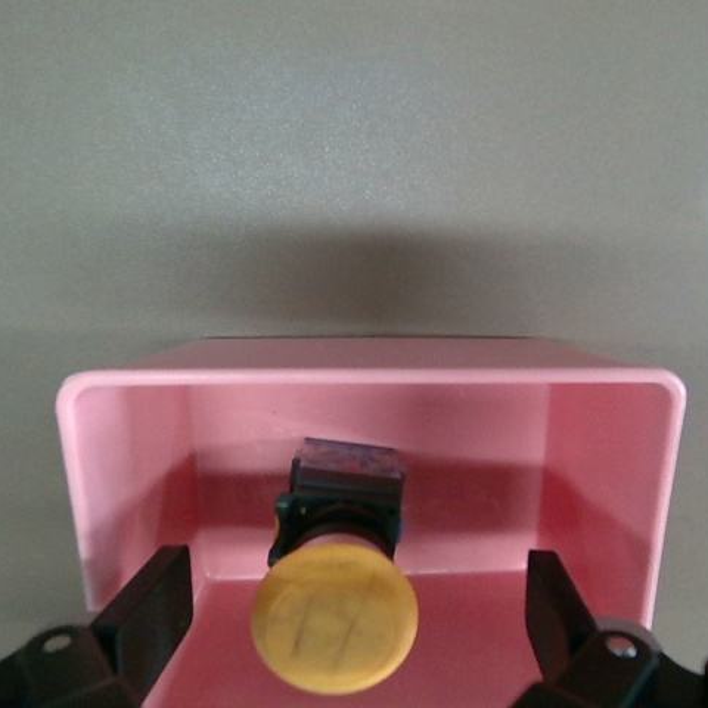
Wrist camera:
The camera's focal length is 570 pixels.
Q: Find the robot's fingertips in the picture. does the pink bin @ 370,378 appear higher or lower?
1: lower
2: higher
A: 2
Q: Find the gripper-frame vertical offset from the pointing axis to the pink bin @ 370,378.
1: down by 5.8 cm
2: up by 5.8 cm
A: 2
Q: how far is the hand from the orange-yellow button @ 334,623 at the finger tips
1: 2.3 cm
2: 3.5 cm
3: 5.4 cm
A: 2
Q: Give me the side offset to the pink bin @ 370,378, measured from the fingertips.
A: right by 0.3 cm
